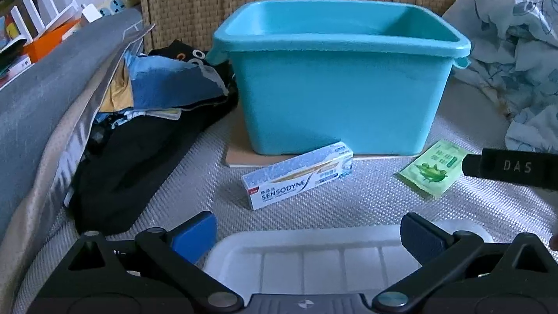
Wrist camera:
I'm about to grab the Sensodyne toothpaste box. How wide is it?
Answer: 37 mm
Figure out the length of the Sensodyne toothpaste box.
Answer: 118 mm
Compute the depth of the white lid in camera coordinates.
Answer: 228 mm
